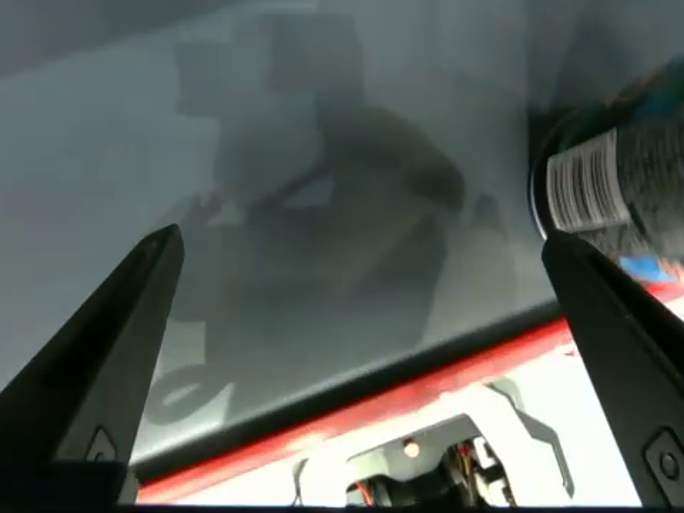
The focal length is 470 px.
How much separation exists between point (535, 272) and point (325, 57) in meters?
0.10

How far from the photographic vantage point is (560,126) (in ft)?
0.53

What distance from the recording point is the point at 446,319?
6.24 inches

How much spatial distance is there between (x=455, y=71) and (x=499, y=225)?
0.06m

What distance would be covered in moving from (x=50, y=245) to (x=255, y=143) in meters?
0.08

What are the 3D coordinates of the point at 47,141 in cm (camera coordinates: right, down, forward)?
(-9.8, -3.8, 15.2)

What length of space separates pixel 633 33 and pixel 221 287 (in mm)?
175

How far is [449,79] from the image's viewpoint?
6.49 inches

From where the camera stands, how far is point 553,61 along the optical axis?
168 mm

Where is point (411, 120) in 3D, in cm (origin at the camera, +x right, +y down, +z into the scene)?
(2.4, -4.7, 16.3)

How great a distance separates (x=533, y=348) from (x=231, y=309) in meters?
0.11

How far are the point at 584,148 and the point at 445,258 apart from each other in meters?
0.05

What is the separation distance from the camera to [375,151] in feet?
0.53

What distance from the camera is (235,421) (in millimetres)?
151

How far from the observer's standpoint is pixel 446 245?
0.527ft

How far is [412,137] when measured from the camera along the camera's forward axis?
0.533 ft

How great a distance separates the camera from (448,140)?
16.3 centimetres

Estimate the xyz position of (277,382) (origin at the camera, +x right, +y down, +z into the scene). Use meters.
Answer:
(-0.022, 0.042, 0.152)
